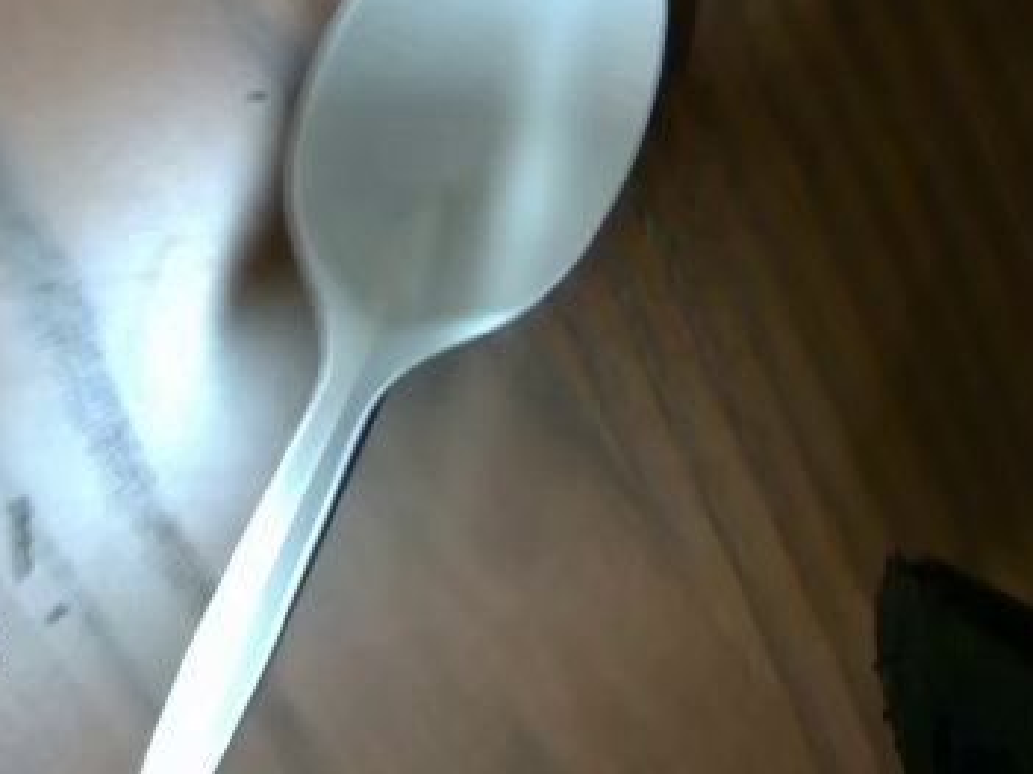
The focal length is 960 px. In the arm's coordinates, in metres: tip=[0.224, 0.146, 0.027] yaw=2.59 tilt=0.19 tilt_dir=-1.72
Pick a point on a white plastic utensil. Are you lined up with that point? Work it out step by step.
White plastic utensil: at (487, 63)
Going straight down, the gripper lands at: (433, 435)
Error right in the picture ≈ 0.006 m
Error up in the picture ≈ 0.052 m
Picture right, in the arm's axes = (cos(yaw), sin(yaw)) = (cos(2.59), sin(2.59)) = (-0.852, 0.524)
Picture up, in the arm's axes = (-sin(yaw), cos(yaw)) = (-0.524, -0.852)
Move = error right · picture right + error up · picture up = 0.006 · (-0.852, 0.524) + 0.052 · (-0.524, -0.852) = (-0.032, -0.041) m
New position = tip + move = (0.224, 0.146) + (-0.032, -0.041) = (0.192, 0.105) m
Distance to move = √((-0.032)² + (-0.041)²) = 0.052 m
Lined up (within 0.02 m)? 0.052 ≥ 0.02, so no
